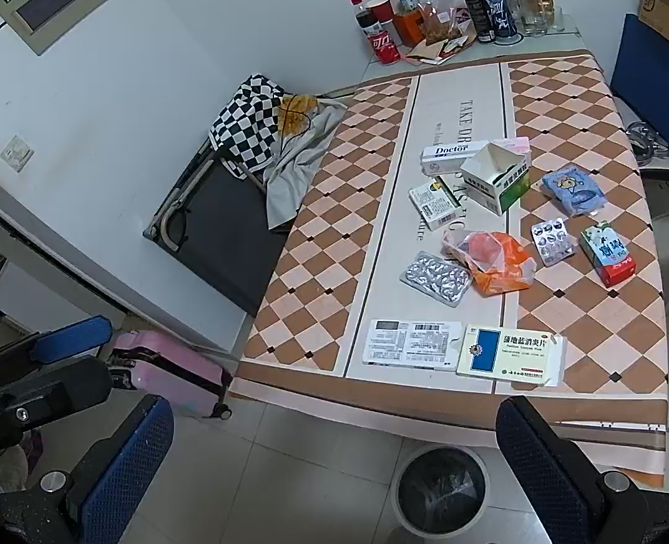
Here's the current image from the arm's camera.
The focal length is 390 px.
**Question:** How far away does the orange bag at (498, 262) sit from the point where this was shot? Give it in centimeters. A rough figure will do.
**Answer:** 56 cm

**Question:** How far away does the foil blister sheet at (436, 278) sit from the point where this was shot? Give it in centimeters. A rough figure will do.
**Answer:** 62 cm

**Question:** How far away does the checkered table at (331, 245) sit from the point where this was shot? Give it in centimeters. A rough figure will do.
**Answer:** 77 cm

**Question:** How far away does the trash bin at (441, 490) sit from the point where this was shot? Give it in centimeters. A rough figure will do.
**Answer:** 94 cm

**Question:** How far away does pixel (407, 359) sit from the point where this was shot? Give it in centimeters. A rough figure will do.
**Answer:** 57 cm

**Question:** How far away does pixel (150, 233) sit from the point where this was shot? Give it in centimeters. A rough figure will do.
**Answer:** 128 cm

